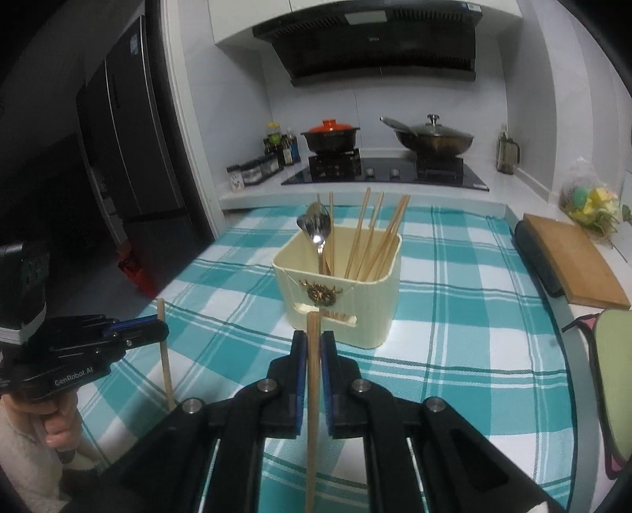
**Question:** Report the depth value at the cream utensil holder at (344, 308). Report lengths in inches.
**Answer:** 11.8 in.

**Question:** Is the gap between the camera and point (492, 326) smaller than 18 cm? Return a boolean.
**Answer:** False

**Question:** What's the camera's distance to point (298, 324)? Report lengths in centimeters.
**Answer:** 37.0 cm.

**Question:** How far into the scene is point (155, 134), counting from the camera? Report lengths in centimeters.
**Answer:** 73.1 cm.

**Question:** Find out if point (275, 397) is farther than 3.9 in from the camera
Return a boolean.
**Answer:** False

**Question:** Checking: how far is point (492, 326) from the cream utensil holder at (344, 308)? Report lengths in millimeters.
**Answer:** 250 mm.

